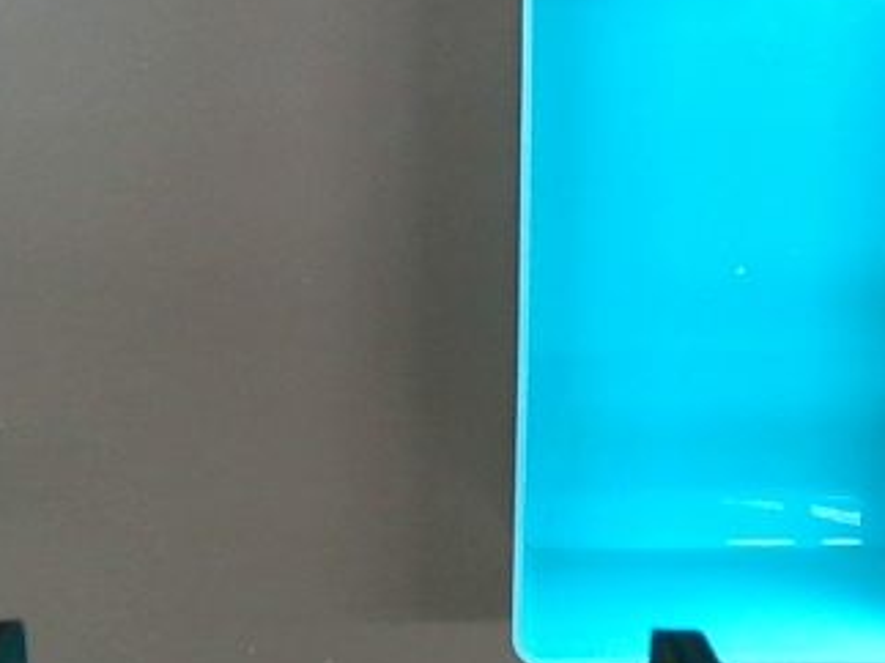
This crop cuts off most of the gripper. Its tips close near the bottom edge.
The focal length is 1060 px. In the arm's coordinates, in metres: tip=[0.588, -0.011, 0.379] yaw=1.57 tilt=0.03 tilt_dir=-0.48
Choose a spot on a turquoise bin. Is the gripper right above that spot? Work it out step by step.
Turquoise bin: at (815, 141)
Where the gripper would land: (400, 276)
Gap right in the image: about 0.207 m
Gap up in the image: about 0.065 m
Image right, in the arm's axes = (cos(yaw), sin(yaw)) = (cos(1.57), sin(1.57)) = (0.001, 1.000)
Image up, in the arm's axes = (-sin(yaw), cos(yaw)) = (-1.000, 0.001)
Move = gap right * image right + gap up * image up = 0.207 * (0.001, 1.000) + 0.065 * (-1.000, 0.001) = (-0.065, 0.207) m
Target = tip + move = (0.588, -0.011) + (-0.065, 0.207) = (0.523, 0.196) m
Length of the move = sqrt((-0.065)^2 + 0.207^2) = 0.217 m
Lined up (within 0.02 m)? 0.217 >= 0.02, so no
